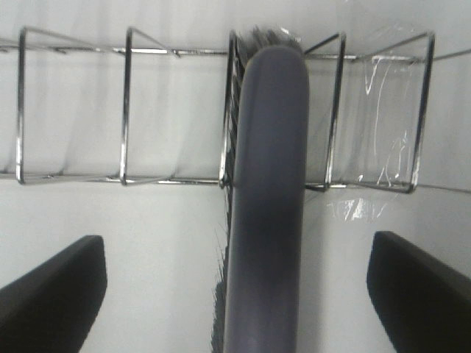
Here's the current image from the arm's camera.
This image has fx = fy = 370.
how far away is the brush seen at (265, 184) from the camera in this shot
5.5 in
Please check if the fingers are aligned to the rack seen at (126, 103) within 1.5 in. True or false?
False
What left-right shift would put the TCP in line with the brush seen at (265, 184)?
0.5 in to the right
How far does the arm still need to advance before the fingertips are even with the rack seen at (126, 103)?
5.7 in
